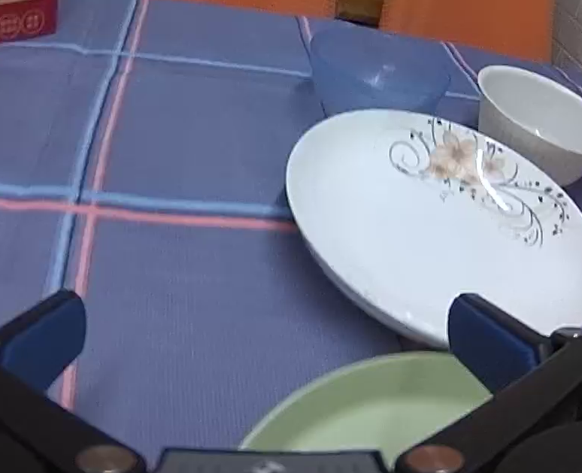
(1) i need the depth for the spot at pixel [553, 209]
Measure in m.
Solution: 0.316 m
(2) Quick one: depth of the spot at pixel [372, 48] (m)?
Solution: 0.397 m
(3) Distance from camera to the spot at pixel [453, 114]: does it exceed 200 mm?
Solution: yes
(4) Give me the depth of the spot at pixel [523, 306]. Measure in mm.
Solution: 275 mm
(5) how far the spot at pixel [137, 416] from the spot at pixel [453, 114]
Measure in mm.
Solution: 335 mm
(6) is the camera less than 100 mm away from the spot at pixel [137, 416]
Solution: no
